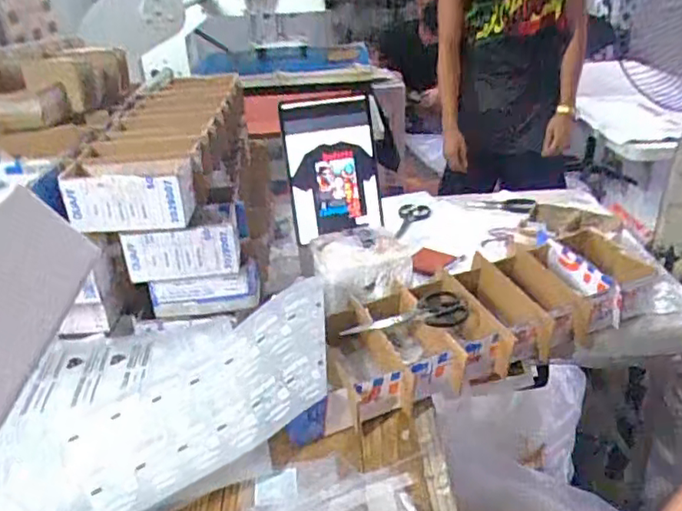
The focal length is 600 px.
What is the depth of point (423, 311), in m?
0.881
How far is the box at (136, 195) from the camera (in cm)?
80.7
